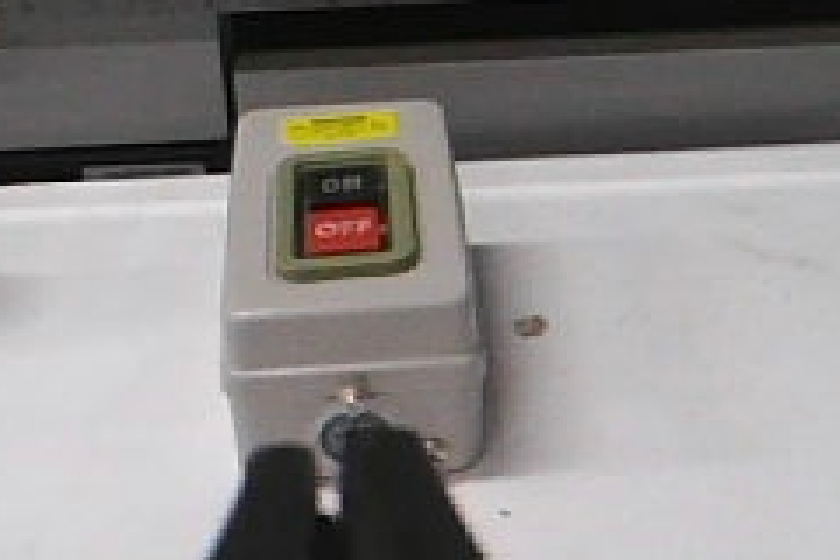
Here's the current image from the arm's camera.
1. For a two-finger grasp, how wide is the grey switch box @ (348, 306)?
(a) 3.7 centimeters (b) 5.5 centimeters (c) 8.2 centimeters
b
